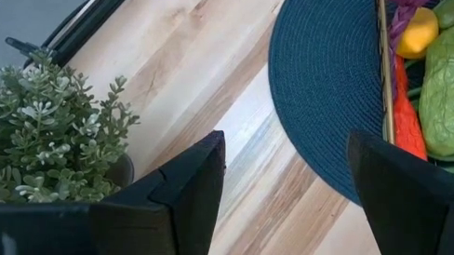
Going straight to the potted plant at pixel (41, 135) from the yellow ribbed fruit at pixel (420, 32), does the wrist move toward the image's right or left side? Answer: left
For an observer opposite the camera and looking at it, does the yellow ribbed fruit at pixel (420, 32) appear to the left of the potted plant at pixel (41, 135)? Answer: yes
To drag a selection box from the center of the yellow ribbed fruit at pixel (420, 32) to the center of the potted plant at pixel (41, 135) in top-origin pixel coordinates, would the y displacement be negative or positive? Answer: positive
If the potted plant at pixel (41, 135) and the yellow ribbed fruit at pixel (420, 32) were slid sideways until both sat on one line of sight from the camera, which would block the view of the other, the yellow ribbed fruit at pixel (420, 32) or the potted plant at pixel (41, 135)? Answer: the potted plant
